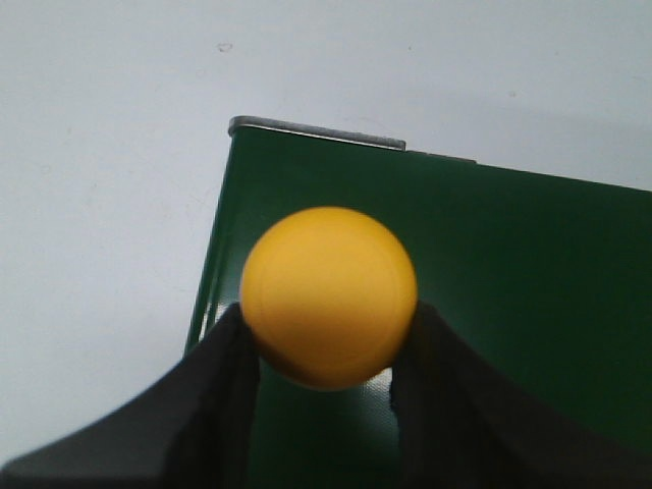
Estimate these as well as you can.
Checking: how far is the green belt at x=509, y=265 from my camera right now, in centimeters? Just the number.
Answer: 22.4
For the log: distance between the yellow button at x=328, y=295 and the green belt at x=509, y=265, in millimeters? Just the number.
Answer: 140
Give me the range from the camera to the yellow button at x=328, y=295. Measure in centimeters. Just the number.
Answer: 11.1
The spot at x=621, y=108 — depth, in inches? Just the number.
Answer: 12.8
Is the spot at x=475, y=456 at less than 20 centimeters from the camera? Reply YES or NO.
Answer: YES.
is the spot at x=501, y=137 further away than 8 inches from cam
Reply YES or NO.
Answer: YES.
